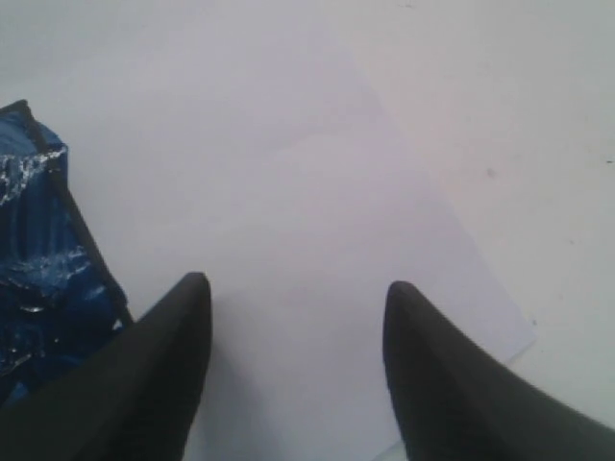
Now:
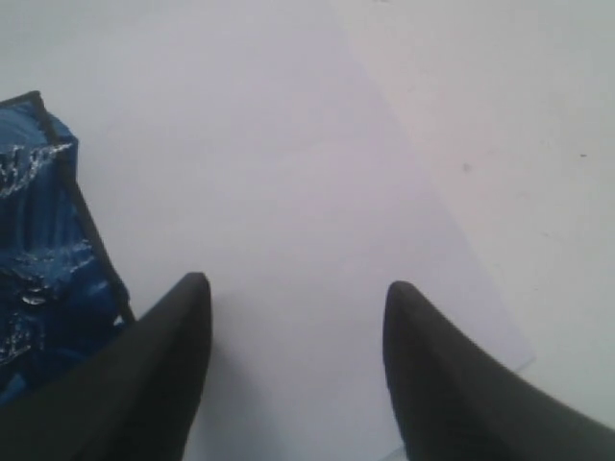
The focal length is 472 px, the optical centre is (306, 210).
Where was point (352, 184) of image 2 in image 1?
[375, 189]
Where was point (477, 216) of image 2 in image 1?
[501, 222]
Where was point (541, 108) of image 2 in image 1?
[566, 113]
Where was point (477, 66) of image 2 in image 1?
[500, 71]
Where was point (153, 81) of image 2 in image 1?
[178, 86]
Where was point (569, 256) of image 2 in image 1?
[595, 264]
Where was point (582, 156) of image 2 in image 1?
[608, 162]
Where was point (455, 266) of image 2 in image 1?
[480, 272]
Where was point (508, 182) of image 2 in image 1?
[533, 189]
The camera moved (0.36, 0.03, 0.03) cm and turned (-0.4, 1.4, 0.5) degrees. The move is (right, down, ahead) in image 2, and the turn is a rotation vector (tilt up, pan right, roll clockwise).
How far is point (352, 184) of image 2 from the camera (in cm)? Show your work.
In image 1: (375, 189)
Lens distortion: small
Corrected for the turn = (375, 189) rotated by (0.4, -1.4, -0.5) degrees = (363, 185)
Parallax in x = 363 - 352 = 11 px
Pixels from centre = 363 - 306 = 57 px
Depth = (focal length * move right - pixels from centre * move ahead) / parallax = (472 * 0.36 - 57 * 0.03) / 11 = (169.92 - 1.71) / 11 = 168.21 / 11 = 15.3 cm
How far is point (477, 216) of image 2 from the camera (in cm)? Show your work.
In image 1: (501, 222)
Lens distortion: small
Corrected for the turn = (501, 222) rotated by (0.4, -1.4, -0.5) degrees = (488, 217)
Parallax in x = 488 - 477 = 11 px
Pixels from centre = 488 - 306 = 182 px
Depth = (focal length * move right - pixels from centre * move ahead) / parallax = (472 * 0.36 - 182 * 0.03) / 11 = (169.92 - 5.46) / 11 = 164.46 / 11 = 15.0 cm
